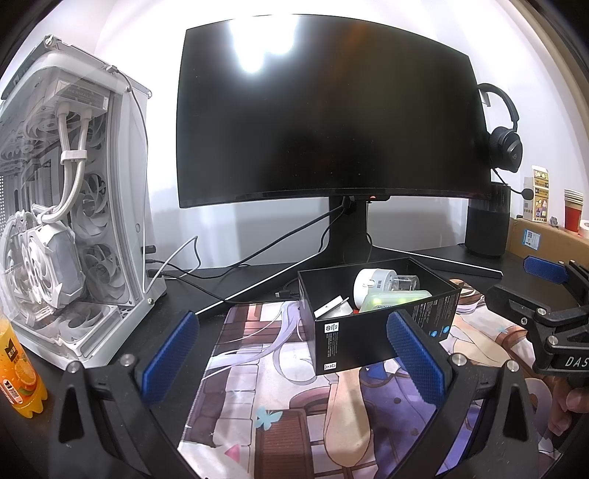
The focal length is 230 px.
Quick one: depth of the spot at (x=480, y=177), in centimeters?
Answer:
32.5
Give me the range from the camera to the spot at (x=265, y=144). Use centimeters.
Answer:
30.7
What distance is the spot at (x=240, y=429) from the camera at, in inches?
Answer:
5.6
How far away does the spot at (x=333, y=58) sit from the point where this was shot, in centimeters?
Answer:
26.8
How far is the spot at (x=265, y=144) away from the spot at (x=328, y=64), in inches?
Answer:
6.8
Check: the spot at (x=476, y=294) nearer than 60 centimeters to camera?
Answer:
Yep.
